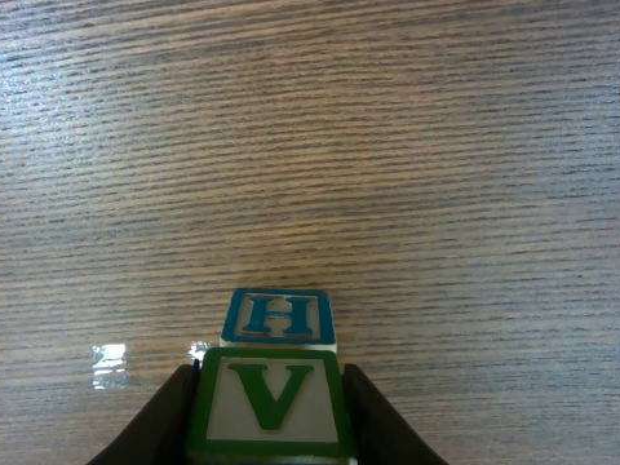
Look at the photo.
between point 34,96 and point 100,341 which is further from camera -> point 100,341
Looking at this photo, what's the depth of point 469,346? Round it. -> 15 cm
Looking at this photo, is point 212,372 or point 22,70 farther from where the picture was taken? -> point 22,70
